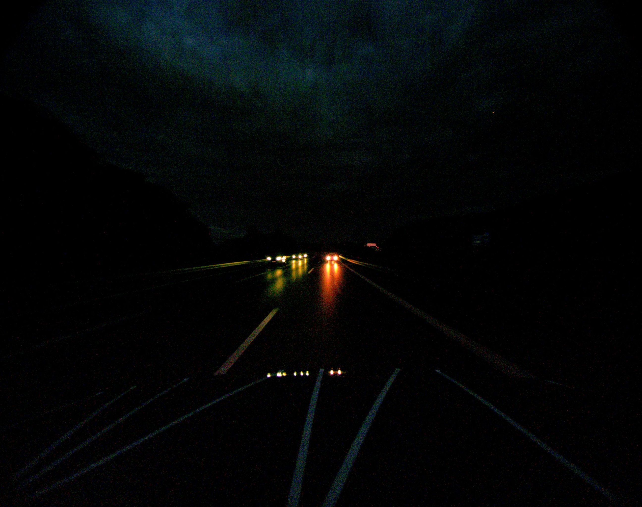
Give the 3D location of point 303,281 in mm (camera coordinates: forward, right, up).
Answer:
(13448, -1112, -1509)

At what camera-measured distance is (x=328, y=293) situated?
9.32 meters

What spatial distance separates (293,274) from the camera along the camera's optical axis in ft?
57.7

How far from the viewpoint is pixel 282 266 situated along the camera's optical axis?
28.1 m

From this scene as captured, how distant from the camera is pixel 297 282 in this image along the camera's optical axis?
13.0 meters

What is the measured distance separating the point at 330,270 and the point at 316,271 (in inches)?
54.2

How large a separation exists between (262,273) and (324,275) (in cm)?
572

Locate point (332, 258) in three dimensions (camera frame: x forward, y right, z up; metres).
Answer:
(42.29, 1.94, -0.49)

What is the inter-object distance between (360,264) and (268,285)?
37.0ft

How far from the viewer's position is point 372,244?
229ft

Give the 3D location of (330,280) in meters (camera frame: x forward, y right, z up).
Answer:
(13.37, 0.51, -1.47)

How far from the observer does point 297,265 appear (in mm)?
28540

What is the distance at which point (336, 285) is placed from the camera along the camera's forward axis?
11.3 metres

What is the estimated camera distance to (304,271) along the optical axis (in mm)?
20413

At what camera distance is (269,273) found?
18.8 metres
